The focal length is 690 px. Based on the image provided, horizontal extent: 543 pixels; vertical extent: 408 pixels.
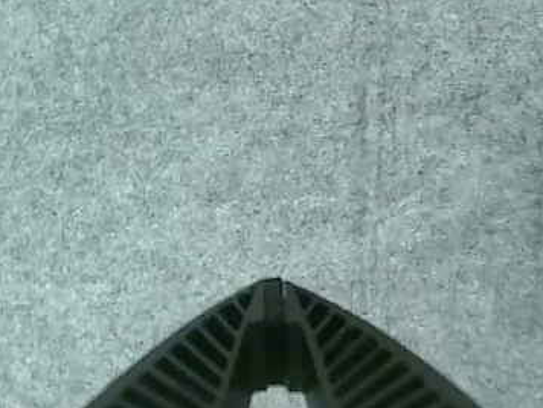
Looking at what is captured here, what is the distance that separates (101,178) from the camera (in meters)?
0.276

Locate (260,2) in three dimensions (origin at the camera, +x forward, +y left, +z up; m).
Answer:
(0.262, 0.004, 0.077)

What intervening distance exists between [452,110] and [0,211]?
0.613 feet

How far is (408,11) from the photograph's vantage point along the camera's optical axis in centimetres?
23.9

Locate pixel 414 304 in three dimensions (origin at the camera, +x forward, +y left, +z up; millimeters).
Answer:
(223, -47, -33)

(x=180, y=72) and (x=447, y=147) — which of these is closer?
(x=447, y=147)

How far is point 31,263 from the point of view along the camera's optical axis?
283 millimetres

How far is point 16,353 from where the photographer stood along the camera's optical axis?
0.280 meters

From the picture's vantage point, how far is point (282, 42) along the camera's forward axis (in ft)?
0.839

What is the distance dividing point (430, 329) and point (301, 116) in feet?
0.289

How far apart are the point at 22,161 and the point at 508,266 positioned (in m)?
0.198

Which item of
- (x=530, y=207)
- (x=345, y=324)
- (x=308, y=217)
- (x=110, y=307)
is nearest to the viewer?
(x=345, y=324)

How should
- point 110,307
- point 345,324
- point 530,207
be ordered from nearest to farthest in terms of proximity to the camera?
point 345,324 → point 530,207 → point 110,307

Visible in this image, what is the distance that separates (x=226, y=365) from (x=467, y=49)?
0.530 feet

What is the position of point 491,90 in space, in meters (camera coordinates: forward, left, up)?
(0.224, -0.073, 0.038)

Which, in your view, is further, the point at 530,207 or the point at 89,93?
the point at 89,93

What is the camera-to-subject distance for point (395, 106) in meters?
0.236

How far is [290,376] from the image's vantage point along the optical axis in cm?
12.2

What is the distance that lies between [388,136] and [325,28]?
0.049 metres

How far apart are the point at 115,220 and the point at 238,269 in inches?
2.21

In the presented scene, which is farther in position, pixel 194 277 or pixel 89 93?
pixel 89 93

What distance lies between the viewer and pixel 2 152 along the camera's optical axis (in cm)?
29.8

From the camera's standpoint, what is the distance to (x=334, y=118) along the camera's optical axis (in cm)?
24.4
